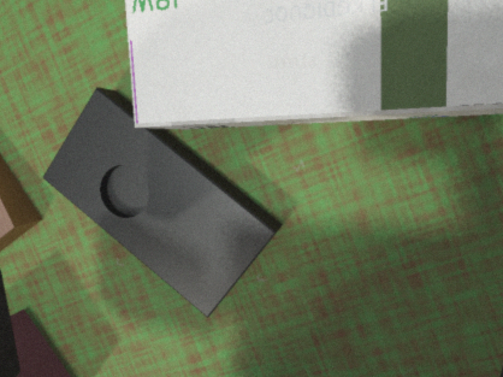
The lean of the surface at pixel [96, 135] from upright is 90°.
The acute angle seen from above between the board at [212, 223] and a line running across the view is 37°.
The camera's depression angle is 75°.
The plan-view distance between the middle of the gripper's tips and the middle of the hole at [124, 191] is 5 cm.
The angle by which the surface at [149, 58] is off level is 0°.
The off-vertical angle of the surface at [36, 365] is 0°.
